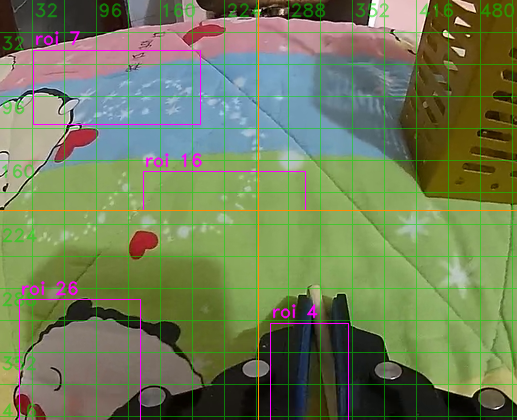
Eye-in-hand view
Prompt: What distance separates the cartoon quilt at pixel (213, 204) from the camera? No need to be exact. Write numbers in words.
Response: fifteen centimetres

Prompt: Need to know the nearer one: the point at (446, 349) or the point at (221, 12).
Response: the point at (446, 349)

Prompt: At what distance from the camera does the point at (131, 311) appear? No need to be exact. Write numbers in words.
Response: twelve centimetres

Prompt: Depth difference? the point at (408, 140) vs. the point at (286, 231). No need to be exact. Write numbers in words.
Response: three centimetres

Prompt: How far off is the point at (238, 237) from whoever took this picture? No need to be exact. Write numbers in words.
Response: fourteen centimetres

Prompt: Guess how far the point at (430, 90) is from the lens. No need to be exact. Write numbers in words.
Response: fifteen centimetres

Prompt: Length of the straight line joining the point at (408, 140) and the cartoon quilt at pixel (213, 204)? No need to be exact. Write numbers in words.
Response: twelve centimetres

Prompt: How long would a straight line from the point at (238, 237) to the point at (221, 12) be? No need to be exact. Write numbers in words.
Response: ninety-six centimetres

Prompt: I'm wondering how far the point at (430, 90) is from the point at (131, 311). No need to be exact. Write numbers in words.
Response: seventeen centimetres

